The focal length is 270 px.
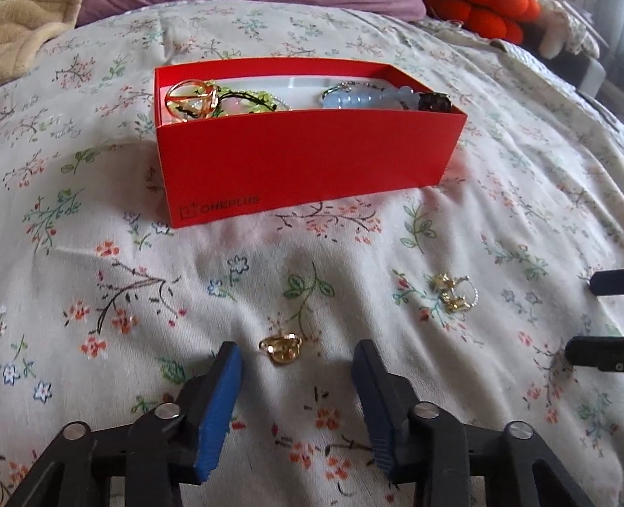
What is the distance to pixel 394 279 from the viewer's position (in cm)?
15.2

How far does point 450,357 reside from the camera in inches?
4.99

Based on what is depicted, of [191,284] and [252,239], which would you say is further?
[252,239]

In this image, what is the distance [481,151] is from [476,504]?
0.267 meters

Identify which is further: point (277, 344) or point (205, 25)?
point (205, 25)

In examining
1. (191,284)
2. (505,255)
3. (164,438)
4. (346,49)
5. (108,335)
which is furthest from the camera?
(346,49)

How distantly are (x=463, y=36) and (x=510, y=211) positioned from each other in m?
0.574

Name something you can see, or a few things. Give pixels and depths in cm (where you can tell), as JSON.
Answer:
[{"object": "floral bedspread", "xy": [82, 273], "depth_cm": 11.4}, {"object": "small gold ring", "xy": [281, 348]}, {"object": "pale blue bead string", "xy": [361, 98]}, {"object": "orange plush cushion", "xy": [472, 11], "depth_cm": 63.7}, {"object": "red open box", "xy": [310, 151], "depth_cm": 15.0}]

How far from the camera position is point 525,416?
108mm

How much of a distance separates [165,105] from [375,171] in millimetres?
125

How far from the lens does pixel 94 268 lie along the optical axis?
116 mm

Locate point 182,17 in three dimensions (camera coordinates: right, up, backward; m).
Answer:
(-0.166, 0.311, -0.311)

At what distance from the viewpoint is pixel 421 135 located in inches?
6.68

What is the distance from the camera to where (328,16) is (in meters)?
0.402

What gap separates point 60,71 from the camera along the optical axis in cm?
24.6

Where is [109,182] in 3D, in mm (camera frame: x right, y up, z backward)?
(-116, 42, -155)

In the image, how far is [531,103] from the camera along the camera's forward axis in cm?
39.4

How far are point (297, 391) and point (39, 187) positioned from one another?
19.5 centimetres
